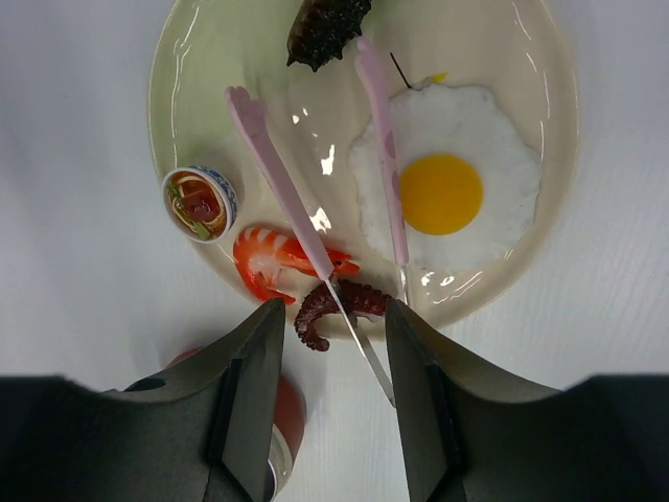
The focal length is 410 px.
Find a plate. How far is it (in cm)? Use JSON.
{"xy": [505, 46], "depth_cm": 16.8}
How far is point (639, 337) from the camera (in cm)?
21.3
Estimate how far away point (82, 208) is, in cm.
27.0
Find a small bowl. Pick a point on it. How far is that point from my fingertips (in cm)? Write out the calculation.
Where the fingertips would meet: pixel (333, 308), depth ≈ 14.9 cm
Small bowl: pixel (216, 182), depth ≈ 20.4 cm
Ahead = object depth - fingertip depth = 20.4 - 14.9 = 5.5 cm
Right of the fingertips ≈ -5.9 cm
Down from the fingertips ≈ -5.6 cm
Total distance = sqrt(ahead^2 + right^2 + down^2) = sqrt(5.5^2 + (-5.9)^2 + (-5.6)^2) = 9.8 cm
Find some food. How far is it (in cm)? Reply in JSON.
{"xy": [470, 175], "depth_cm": 18.6}
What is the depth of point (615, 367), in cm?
22.4
